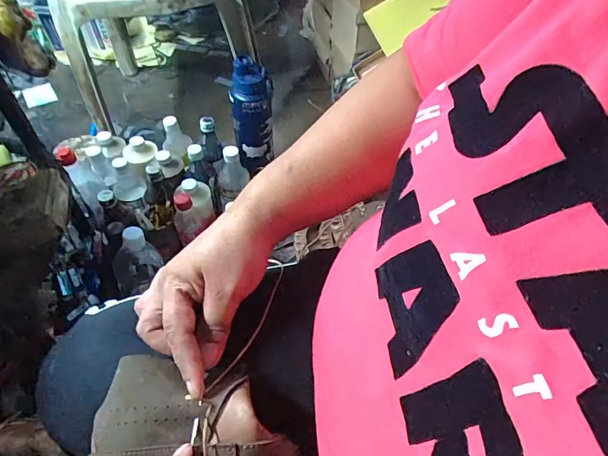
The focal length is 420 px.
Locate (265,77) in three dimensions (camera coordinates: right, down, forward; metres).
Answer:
(-0.081, -0.317, 0.883)

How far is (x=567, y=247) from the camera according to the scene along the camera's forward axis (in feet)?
0.47

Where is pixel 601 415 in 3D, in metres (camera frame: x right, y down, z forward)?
(0.085, 0.054, 0.120)

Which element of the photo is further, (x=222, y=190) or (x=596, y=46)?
(x=222, y=190)

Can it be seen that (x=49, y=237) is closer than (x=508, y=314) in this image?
No

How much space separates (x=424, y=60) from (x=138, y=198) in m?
0.73

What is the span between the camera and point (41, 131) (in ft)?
3.72

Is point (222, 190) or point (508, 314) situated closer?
point (508, 314)

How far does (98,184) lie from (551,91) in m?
0.86

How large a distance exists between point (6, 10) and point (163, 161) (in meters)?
0.43

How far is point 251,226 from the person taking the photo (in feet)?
0.99

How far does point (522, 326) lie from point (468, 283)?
0.02m

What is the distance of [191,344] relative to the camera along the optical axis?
0.923ft

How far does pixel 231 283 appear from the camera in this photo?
293 millimetres

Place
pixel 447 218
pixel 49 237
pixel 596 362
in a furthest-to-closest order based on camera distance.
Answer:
pixel 49 237
pixel 447 218
pixel 596 362

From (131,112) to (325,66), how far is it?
58.3 centimetres

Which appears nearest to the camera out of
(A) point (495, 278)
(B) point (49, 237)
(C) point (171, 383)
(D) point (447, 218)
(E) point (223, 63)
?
(A) point (495, 278)

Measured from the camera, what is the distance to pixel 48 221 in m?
0.54

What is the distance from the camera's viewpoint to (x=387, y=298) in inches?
8.08

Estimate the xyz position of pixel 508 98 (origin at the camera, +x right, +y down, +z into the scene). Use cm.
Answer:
(8.5, -5.4, 17.5)

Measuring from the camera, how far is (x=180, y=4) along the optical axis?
840mm

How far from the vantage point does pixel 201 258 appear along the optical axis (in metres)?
0.29

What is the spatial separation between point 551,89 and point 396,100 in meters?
0.16
